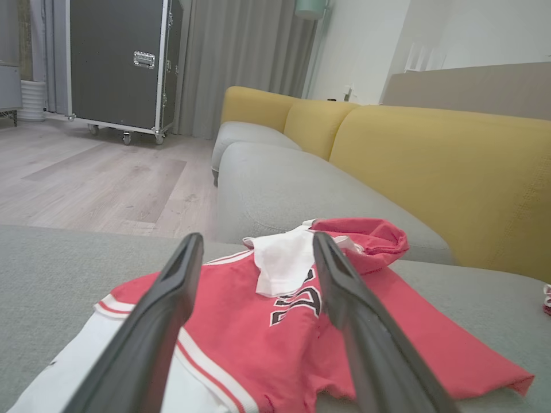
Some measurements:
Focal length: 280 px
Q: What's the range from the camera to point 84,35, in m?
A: 1.973 metres
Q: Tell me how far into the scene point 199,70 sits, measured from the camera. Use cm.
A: 318.0 centimetres
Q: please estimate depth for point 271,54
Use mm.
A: 3288 millimetres
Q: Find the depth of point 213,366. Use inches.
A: 7.1 inches
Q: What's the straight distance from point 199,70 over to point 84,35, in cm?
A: 135.1 centimetres
